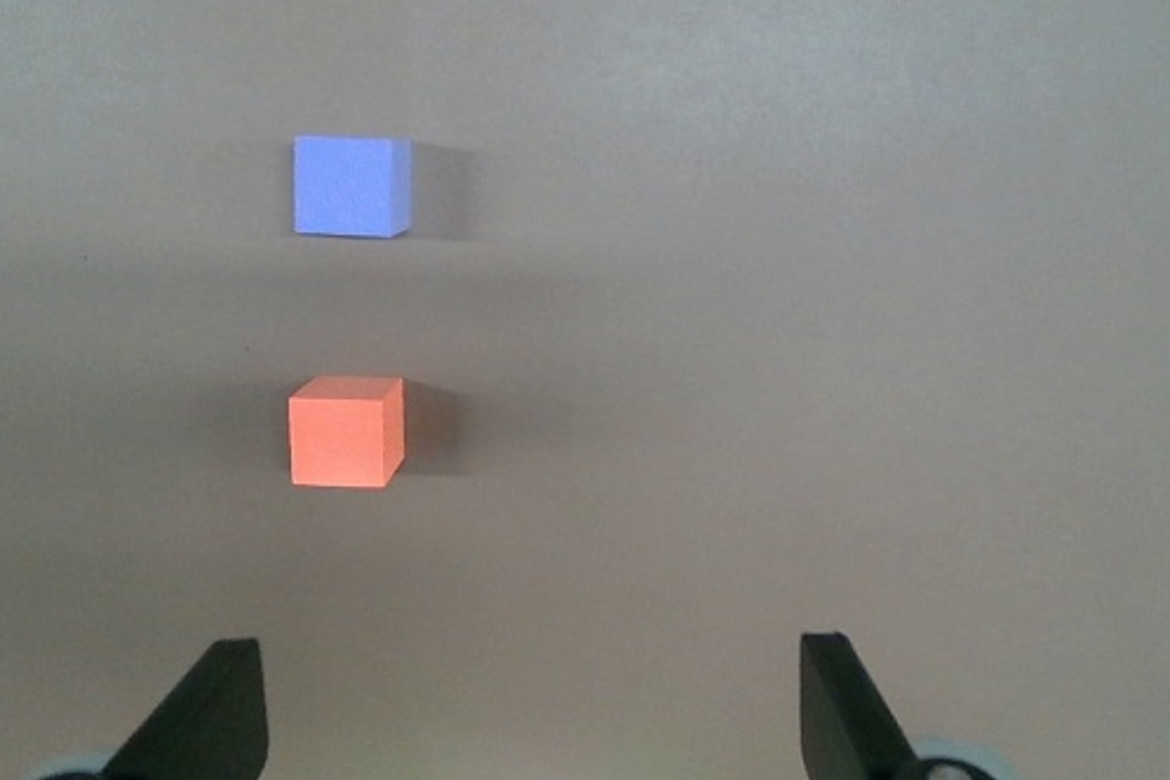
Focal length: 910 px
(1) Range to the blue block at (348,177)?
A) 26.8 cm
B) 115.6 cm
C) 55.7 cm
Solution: C) 55.7 cm
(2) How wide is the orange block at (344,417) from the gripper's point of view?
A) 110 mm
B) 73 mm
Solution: B) 73 mm
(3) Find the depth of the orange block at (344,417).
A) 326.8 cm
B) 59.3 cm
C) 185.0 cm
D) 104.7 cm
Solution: B) 59.3 cm
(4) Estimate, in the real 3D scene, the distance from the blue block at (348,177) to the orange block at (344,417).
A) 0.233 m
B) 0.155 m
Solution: B) 0.155 m
